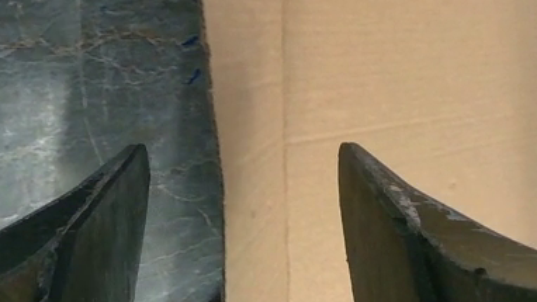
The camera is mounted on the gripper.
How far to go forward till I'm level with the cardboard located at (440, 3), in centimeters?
8.7
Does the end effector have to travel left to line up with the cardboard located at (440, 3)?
Nope
